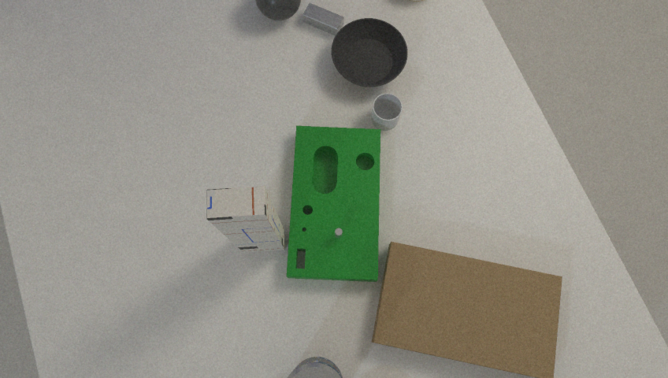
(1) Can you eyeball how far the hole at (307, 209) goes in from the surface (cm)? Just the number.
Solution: 2.0
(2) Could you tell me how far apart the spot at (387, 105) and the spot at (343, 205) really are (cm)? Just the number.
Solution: 16.5
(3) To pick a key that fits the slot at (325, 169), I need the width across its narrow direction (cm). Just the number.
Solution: 3.3
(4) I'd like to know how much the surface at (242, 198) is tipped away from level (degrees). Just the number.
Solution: 0
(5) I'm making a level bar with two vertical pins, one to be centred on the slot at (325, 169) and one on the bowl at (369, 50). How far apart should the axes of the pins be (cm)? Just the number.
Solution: 18.2
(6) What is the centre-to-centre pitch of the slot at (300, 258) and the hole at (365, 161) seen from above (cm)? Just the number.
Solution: 15.4
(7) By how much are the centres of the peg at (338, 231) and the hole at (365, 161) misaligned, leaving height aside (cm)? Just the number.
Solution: 10.5
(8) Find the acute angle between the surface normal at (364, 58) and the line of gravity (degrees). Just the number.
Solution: 0
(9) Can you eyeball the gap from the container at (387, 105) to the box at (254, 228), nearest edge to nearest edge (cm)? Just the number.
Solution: 19.2
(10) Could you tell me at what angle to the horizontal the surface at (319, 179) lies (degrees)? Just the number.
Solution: 0
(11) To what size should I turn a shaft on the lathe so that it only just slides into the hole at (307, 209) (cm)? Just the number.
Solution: 1.3
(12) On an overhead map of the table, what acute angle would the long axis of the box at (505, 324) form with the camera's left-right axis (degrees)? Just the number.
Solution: 12
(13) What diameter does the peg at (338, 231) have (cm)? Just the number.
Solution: 0.9
